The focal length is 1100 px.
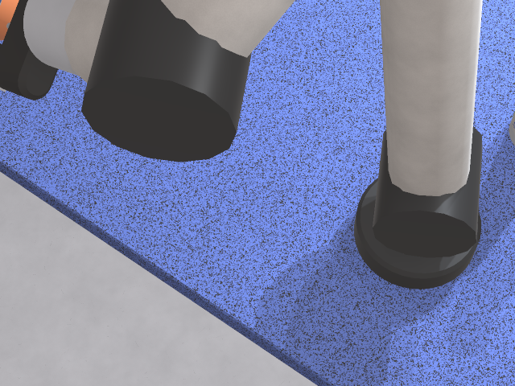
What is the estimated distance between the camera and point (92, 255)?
198.5 cm

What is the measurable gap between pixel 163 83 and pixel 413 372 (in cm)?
54.2

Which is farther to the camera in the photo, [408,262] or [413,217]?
[408,262]

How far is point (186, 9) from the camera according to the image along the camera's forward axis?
2.148 ft

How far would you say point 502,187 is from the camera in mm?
1176

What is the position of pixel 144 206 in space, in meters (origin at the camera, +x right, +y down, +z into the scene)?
(-0.120, 0.014, 1.166)

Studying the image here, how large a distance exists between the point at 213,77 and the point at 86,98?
0.080m

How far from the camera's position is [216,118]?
66.6 centimetres

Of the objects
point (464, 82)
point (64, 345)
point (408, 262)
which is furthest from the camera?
point (64, 345)

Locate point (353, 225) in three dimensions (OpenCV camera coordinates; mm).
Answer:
(101, 34, 1155)

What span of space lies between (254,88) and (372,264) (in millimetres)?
255

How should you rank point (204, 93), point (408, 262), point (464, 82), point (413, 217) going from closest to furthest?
point (204, 93) < point (464, 82) < point (413, 217) < point (408, 262)

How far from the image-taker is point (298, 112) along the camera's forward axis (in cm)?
122.1

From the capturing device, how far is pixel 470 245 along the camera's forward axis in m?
1.037

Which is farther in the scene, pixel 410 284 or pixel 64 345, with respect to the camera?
pixel 64 345

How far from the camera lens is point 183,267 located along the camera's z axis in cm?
113.2

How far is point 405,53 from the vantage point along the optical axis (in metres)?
0.820

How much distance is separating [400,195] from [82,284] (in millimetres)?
1060

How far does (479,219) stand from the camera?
112.2 cm

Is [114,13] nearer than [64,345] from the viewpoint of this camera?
Yes

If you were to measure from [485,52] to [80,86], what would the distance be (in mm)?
462

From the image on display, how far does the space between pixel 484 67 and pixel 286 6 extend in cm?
62.7

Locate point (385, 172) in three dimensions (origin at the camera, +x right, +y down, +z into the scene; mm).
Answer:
(121, -19, 1040)
